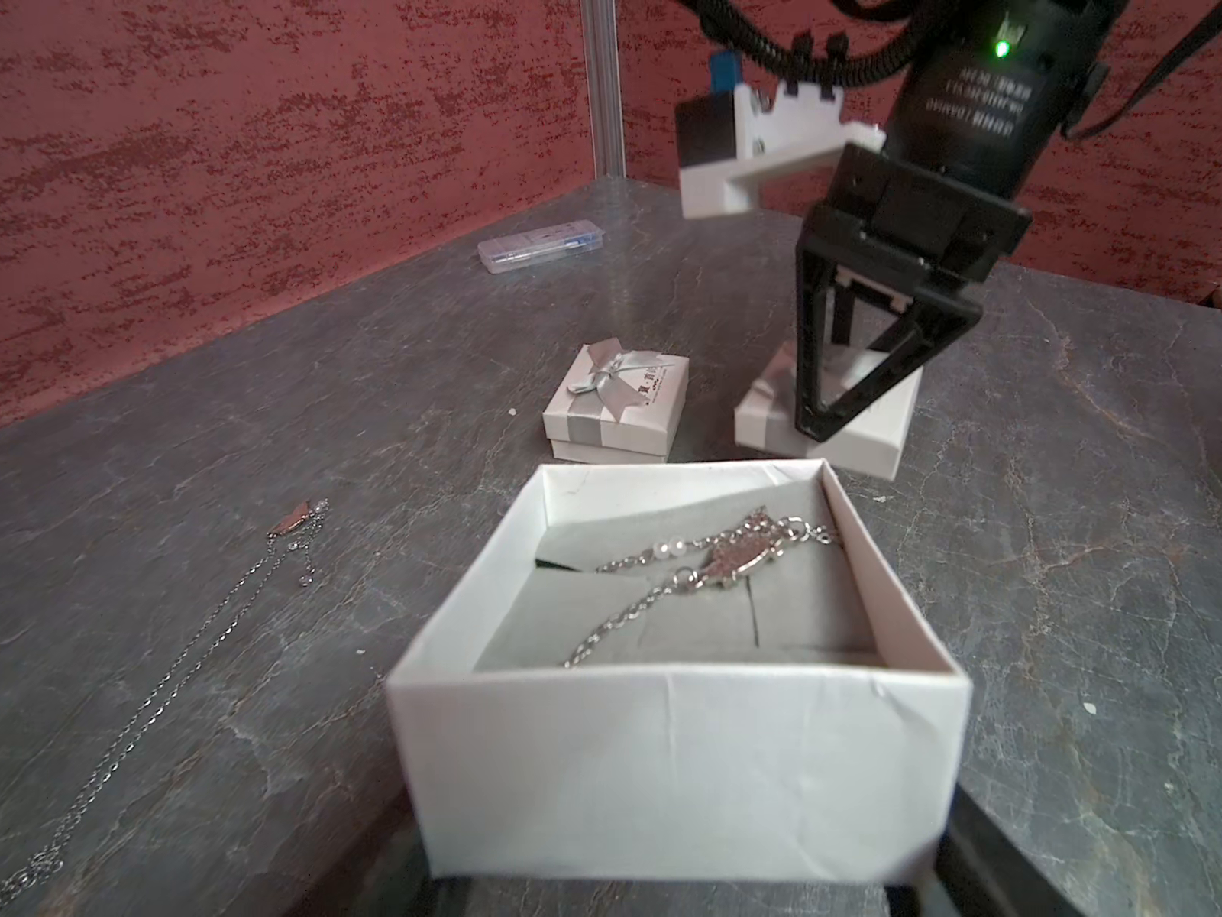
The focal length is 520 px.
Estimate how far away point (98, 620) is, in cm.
24.8
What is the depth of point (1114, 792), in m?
0.195
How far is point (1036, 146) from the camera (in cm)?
17.6
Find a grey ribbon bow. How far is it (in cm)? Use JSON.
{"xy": [612, 358], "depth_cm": 33.3}
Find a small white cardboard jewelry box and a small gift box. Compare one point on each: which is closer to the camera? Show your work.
Small white cardboard jewelry box: pixel (734, 733), depth ≈ 6.2 cm
Small gift box: pixel (612, 415), depth ≈ 30.1 cm
Depths: 6.2 < 30.1
Closer to the camera: small white cardboard jewelry box
